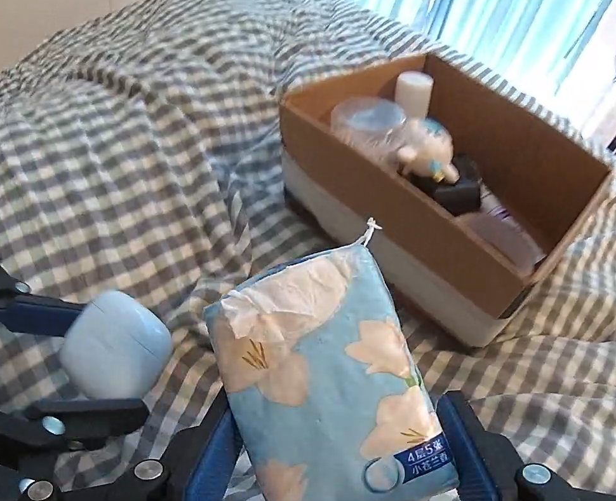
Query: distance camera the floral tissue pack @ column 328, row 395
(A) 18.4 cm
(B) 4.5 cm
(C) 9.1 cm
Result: C
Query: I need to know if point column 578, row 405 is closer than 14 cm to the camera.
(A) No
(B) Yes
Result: A
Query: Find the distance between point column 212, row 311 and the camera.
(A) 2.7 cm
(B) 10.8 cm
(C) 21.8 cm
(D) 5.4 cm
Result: B
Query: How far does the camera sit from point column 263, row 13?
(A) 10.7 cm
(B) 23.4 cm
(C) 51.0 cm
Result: C
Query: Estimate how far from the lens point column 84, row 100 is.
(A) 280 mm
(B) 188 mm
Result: A
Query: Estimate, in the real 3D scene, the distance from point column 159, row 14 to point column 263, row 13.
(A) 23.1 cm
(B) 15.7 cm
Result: B
